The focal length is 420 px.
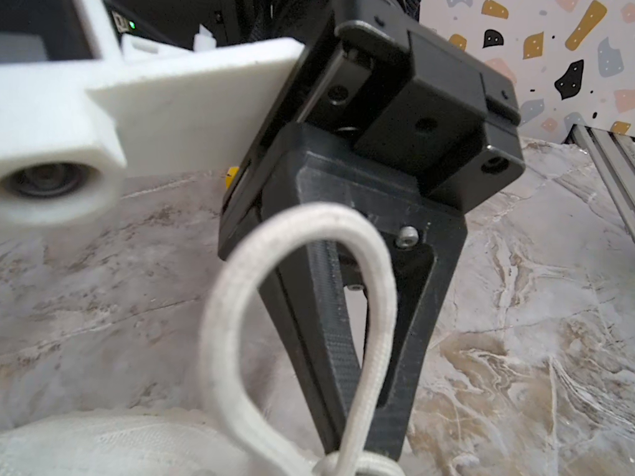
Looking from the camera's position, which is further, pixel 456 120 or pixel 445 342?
pixel 445 342

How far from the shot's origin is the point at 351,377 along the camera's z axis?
10.2 cm

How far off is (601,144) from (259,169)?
0.552 meters

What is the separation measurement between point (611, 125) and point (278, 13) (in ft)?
1.880

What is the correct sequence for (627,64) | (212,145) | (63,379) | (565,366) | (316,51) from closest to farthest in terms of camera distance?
(316,51) → (212,145) → (63,379) → (565,366) → (627,64)

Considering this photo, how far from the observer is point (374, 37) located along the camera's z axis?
9.9 centimetres

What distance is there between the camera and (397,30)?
4.01 inches

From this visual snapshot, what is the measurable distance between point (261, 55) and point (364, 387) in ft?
0.270

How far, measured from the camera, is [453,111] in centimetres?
10.9

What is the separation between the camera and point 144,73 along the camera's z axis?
101mm

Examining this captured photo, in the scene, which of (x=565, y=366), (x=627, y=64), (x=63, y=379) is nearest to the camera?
(x=63, y=379)

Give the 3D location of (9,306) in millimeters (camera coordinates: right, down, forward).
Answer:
(-170, 36, 239)

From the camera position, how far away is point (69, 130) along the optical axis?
91 mm

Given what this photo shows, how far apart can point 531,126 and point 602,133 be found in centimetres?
8.9

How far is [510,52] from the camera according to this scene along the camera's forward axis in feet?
1.767

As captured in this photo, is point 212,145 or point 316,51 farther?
point 212,145

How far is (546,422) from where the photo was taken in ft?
0.709

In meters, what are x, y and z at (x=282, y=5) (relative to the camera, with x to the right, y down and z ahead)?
(-0.012, -0.078, 0.163)

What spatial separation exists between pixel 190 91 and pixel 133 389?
0.507 ft

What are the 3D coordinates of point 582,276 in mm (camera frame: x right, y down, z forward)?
(211, 29, 321)

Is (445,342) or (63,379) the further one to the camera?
(445,342)

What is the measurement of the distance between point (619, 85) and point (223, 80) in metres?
0.605

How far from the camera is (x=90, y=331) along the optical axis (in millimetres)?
231
